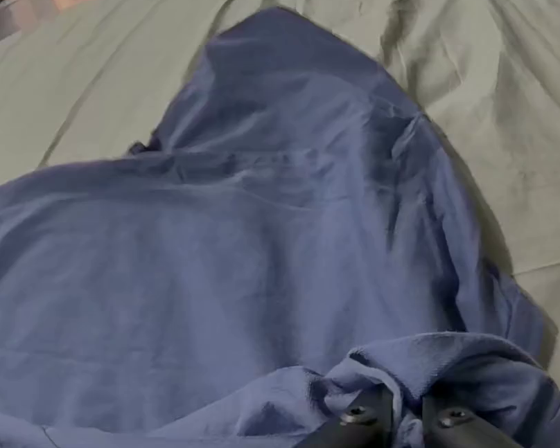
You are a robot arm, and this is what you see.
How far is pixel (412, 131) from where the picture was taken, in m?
~0.233m
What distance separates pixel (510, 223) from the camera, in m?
~0.196m
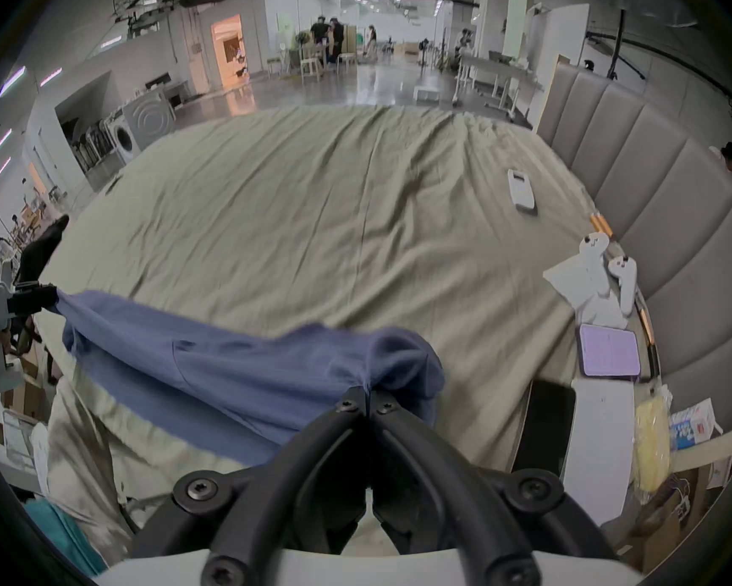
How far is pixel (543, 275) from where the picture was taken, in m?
~0.306m
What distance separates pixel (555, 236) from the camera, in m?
~0.351m
